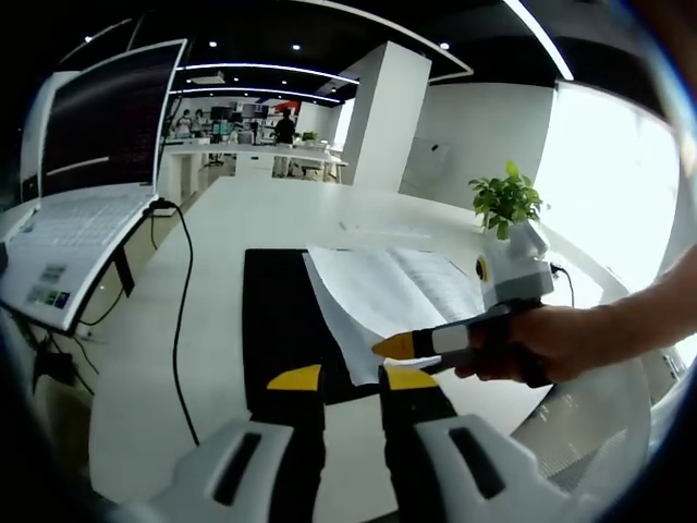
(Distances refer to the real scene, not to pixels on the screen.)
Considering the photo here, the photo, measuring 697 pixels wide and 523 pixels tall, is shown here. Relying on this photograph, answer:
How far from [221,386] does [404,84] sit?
3.399 metres

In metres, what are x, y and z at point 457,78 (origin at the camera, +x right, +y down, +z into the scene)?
(1.764, -3.042, 2.599)

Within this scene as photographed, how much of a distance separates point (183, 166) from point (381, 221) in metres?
2.984

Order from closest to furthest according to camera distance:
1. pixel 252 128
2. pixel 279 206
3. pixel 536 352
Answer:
pixel 536 352 → pixel 279 206 → pixel 252 128

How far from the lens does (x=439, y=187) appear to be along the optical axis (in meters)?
3.188

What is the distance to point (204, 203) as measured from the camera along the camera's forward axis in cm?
59.0

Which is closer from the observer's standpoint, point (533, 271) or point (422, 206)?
point (533, 271)

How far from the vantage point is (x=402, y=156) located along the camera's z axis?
296.6cm

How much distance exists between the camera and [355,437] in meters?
0.171

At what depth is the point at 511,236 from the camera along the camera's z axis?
17.1cm

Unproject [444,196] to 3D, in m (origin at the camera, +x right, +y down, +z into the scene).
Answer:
(1.374, -0.963, 3.108)

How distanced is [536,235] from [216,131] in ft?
20.037

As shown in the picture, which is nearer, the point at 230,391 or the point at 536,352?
the point at 536,352

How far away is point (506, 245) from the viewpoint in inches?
6.87

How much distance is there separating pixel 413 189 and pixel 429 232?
3226mm

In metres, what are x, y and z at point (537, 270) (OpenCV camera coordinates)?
(0.157, 0.008, 0.147)

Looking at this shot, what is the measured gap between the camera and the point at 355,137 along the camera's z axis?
9.138 feet

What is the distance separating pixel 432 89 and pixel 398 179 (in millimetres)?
2030

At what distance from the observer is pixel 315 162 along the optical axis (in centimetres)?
401.0

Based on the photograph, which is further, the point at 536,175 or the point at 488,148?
the point at 488,148

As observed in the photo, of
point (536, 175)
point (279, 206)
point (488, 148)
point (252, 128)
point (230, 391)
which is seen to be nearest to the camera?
point (230, 391)

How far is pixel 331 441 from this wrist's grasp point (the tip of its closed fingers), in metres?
0.120

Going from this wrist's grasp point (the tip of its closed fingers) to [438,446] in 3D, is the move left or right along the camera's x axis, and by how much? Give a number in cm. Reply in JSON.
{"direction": "right", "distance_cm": 2.1}

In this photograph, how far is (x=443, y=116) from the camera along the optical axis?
2.960 metres

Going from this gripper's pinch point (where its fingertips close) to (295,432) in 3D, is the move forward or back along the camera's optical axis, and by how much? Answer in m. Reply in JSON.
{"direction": "back", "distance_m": 0.060}

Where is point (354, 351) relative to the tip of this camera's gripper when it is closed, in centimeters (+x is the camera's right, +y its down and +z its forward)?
(0.0, 5.1, 15.0)

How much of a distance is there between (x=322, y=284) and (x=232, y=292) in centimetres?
14.7
